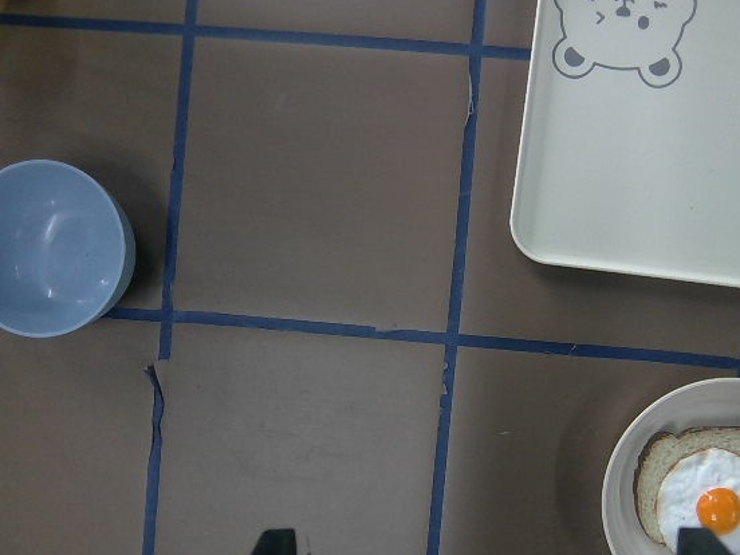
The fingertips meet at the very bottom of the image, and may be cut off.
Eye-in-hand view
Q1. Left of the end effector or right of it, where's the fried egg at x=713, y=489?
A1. right

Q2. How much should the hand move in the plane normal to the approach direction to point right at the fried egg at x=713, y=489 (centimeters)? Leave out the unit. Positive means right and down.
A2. (20.4, 10.9)

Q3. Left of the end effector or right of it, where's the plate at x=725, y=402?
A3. right

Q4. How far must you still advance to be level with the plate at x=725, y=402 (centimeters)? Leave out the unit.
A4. 33.7

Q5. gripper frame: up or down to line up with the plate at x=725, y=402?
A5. down

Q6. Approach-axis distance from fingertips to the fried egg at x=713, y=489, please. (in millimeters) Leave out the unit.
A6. 314

